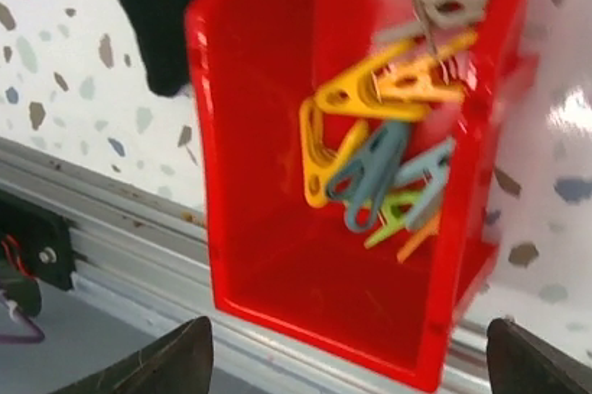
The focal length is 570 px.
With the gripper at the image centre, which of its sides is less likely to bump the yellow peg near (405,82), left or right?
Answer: Left.
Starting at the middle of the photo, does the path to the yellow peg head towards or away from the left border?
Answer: Away from.
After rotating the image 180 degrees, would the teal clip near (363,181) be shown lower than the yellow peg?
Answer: No.
